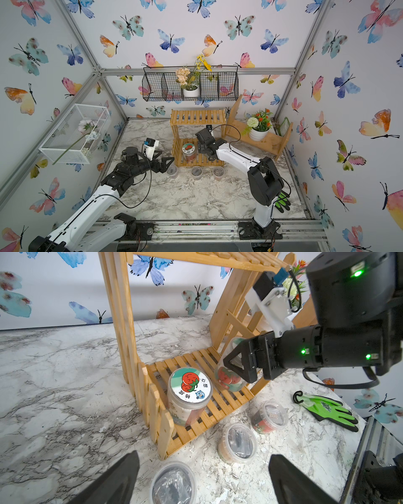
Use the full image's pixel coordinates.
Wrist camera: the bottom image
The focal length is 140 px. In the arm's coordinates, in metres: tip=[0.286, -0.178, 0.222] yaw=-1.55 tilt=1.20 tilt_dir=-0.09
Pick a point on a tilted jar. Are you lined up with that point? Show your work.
Tilted jar: at (228, 381)
Where the gripper would land if lowered straight down: (175, 488)
Offset right in the picture ≈ 0.090 m
Offset up in the picture ≈ 0.177 m
Picture right, in the arm's axes = (cos(yaw), sin(yaw)) = (cos(-1.55), sin(-1.55)) = (0.021, -1.000)
Picture up, in the arm's axes = (-sin(yaw), cos(yaw)) = (1.000, 0.021)
Move = offset right * picture right + offset up * picture up = 0.090 * (0.021, -1.000) + 0.177 * (1.000, 0.021) = (0.179, -0.086) m
Target = tip + move = (0.286, -0.178) + (0.179, -0.086) = (0.465, -0.264) m
Distance to move = sqrt(0.179^2 + (-0.086)^2) = 0.199 m
Lined up (within 0.02 m)? 0.199 >= 0.02, so no
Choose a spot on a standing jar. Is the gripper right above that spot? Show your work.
Standing jar: at (189, 385)
Where the gripper would land if lowered straight down: (175, 488)
Offset right in the picture ≈ 0.002 m
Offset up in the picture ≈ 0.137 m
Picture right, in the arm's axes = (cos(yaw), sin(yaw)) = (cos(-1.55), sin(-1.55)) = (0.021, -1.000)
Picture up, in the arm's axes = (-sin(yaw), cos(yaw)) = (1.000, 0.021)
Move = offset right * picture right + offset up * picture up = 0.002 * (0.021, -1.000) + 0.137 * (1.000, 0.021) = (0.137, 0.001) m
Target = tip + move = (0.286, -0.178) + (0.137, 0.001) = (0.423, -0.177) m
Distance to move = sqrt(0.137^2 + 0.001^2) = 0.137 m
Lined up (within 0.02 m)? 0.137 >= 0.02, so no
